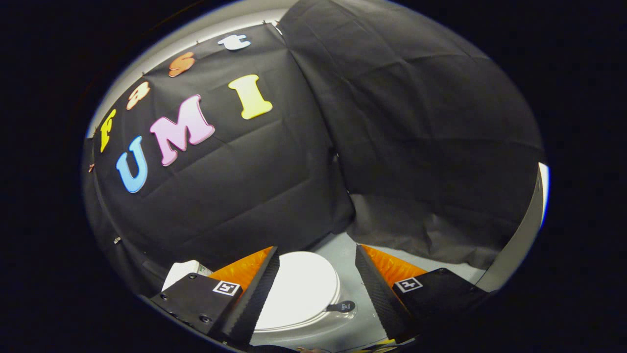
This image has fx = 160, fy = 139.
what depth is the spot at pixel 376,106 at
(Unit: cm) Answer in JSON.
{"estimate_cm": 58.9}
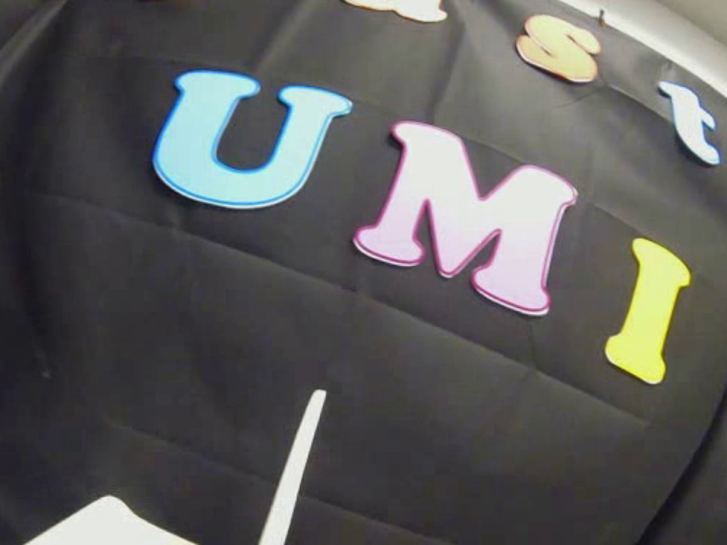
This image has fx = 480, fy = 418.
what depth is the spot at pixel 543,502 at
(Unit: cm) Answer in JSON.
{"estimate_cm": 75.5}
